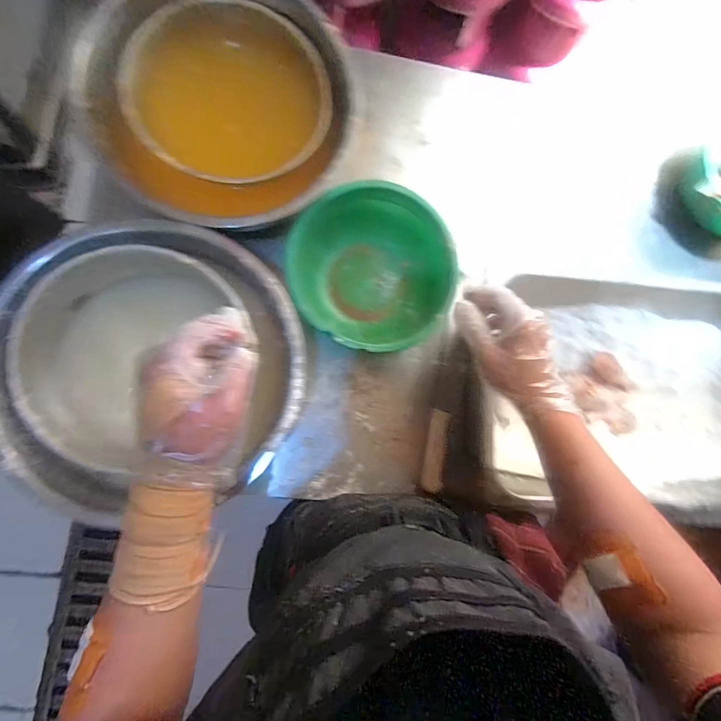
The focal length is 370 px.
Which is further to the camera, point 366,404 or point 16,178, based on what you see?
point 16,178

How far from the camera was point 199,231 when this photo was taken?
47.8cm

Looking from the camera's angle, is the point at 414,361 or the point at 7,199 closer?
the point at 414,361

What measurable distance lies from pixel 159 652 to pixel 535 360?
0.439 m

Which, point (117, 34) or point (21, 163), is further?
point (21, 163)

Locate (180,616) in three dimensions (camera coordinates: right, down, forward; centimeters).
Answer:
(-16.3, 23.1, 33.8)

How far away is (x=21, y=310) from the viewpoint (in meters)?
0.450

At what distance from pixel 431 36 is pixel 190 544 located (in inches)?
56.83

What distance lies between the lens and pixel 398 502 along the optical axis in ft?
1.453

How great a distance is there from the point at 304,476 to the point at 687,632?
46.2cm

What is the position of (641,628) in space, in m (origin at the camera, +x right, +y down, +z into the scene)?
(0.229, 0.219, 0.305)

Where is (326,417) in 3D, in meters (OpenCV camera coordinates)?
(-0.056, 0.094, 0.616)

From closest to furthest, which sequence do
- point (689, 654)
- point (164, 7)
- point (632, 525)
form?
point (689, 654) → point (632, 525) → point (164, 7)

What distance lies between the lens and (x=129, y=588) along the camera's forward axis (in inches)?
11.64

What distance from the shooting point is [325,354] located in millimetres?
609

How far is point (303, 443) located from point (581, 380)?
0.491 meters

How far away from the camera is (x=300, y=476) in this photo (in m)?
0.596

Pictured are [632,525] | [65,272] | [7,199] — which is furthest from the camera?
[7,199]

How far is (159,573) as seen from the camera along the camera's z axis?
30.4cm

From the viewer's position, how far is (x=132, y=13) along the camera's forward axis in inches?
20.27

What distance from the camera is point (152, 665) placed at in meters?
0.312

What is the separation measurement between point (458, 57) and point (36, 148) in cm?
140.7

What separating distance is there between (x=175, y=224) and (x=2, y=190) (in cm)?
124.6
